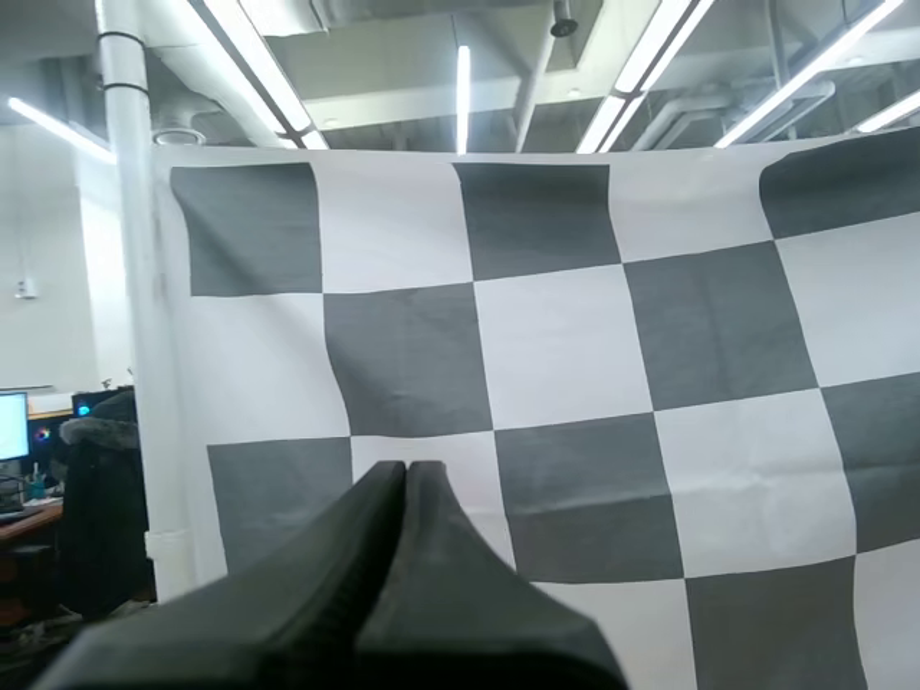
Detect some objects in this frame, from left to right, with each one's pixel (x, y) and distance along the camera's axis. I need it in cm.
computer monitor: [13, 407]; 318.6 cm
fluorescent ceiling light: [58, 128]; 326.9 cm
black jacket: [104, 564]; 256.6 cm
white pipe stand: [121, 49]; 58.2 cm
fluorescent ceiling light: [237, 26]; 222.7 cm
fluorescent ceiling light: [314, 140]; 323.8 cm
fluorescent ceiling light: [463, 86]; 312.9 cm
fluorescent ceiling light: [611, 107]; 317.6 cm
fluorescent ceiling light: [638, 65]; 277.0 cm
checkered fabric banner: [677, 393]; 54.5 cm
fluorescent ceiling light: [830, 56]; 322.3 cm

